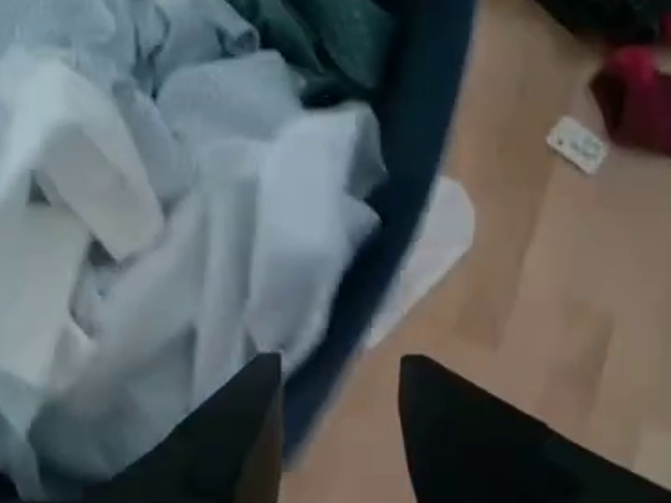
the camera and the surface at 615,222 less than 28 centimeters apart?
No
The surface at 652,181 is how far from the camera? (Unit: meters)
0.541 meters
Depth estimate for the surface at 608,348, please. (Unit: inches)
19.5 inches
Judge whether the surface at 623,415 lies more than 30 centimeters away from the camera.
Yes
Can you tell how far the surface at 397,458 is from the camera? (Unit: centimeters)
44.8 centimeters
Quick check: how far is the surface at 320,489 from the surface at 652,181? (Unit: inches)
15.5 inches
